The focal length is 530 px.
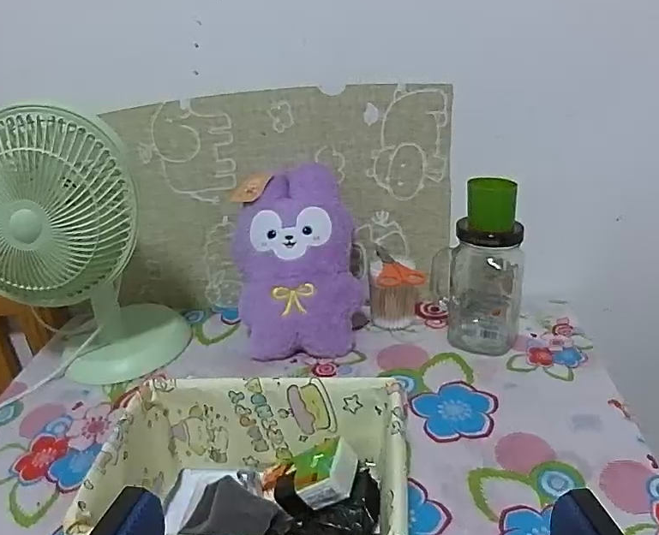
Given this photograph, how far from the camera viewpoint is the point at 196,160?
65.4 centimetres

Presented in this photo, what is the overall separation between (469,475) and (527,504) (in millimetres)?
56

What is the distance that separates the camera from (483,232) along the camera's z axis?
1.709 ft

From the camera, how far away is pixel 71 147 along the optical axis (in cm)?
43.7

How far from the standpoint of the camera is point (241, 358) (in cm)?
59.6

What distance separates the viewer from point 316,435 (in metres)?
0.38

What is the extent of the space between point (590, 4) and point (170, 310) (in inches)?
26.17

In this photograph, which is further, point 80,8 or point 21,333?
point 21,333

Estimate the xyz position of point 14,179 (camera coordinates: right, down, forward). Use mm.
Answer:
(-296, -94, 431)

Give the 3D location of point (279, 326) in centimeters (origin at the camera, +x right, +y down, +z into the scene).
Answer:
(-5.4, 6.3, 56.8)

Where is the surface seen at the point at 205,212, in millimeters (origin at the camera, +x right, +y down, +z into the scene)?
(-162, -74, 679)

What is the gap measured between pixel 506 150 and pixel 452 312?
219 mm

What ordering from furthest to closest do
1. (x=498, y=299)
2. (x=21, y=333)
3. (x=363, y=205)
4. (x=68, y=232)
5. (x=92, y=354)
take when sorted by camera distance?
(x=21, y=333)
(x=363, y=205)
(x=92, y=354)
(x=498, y=299)
(x=68, y=232)

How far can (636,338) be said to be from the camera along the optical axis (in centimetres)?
69.1

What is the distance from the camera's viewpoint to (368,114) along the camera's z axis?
2.025 feet

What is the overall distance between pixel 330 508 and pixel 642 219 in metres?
0.57

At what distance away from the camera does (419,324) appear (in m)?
0.64

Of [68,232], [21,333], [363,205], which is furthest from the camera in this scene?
[21,333]

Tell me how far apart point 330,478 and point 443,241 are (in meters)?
0.41

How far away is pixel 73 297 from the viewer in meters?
0.52

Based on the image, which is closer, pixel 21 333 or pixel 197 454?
pixel 197 454

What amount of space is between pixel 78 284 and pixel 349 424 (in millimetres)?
318

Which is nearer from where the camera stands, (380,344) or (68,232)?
(68,232)
